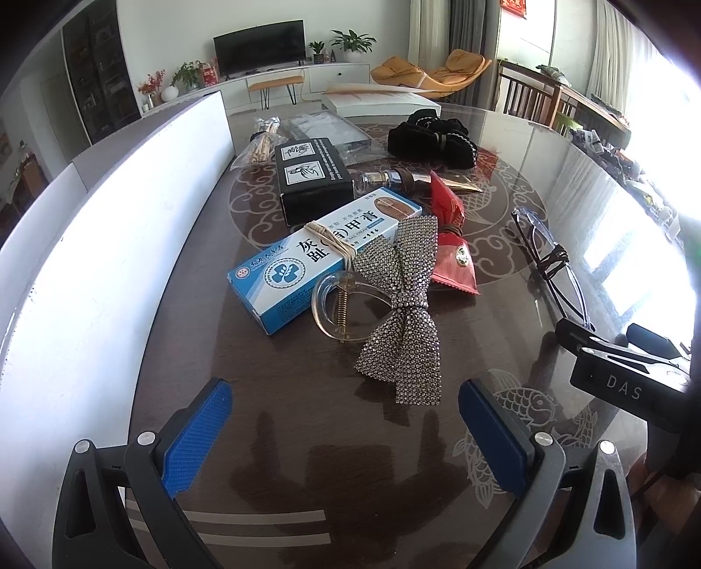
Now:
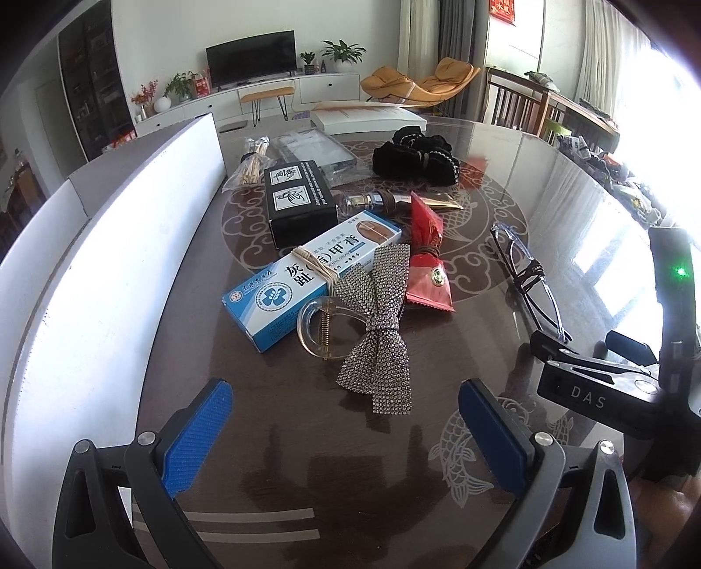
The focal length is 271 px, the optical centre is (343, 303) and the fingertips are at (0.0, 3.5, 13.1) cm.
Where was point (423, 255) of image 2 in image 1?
[446, 234]
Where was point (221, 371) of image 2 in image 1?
[224, 361]
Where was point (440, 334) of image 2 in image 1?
[464, 319]
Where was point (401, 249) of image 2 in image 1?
[429, 221]
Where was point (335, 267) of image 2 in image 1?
[352, 243]
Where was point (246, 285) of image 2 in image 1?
[254, 261]
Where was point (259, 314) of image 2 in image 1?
[268, 291]
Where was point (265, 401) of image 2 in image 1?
[272, 391]
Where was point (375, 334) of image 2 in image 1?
[402, 312]
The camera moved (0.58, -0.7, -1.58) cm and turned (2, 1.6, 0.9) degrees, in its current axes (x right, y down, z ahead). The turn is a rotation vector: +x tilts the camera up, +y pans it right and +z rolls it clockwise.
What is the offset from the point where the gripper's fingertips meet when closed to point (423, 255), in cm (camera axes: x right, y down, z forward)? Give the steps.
In image 1: (446, 234)
Lens distortion: too large to triangulate
Depth ≈ 18.7 cm
Right of the camera ≈ 5.8 cm
Down from the camera ≈ -3.4 cm
Offset = (right, down, depth) - fingertips = (5.8, -3.4, 18.7) - (0.0, 3.5, 13.1) = (5.8, -6.9, 5.6) cm
Would the fingertips close on that exact spot? no
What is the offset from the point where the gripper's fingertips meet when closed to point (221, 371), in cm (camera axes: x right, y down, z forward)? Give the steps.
In image 1: (224, 361)
Lens distortion: small
Without the rotation = (224, 361) rotated by (-2, -1.6, -0.9) degrees = (215, 374)
Shift in x = 215 - 221 = -6 px, too small to triangulate
Depth ≈ 16.1 cm
Right of the camera ≈ -8.0 cm
Down from the camera ≈ 4.5 cm
Offset = (right, down, depth) - fingertips = (-8.0, 4.5, 16.1) - (0.0, 3.5, 13.1) = (-8.0, 1.0, 3.0) cm
Would the fingertips close on that exact spot? no
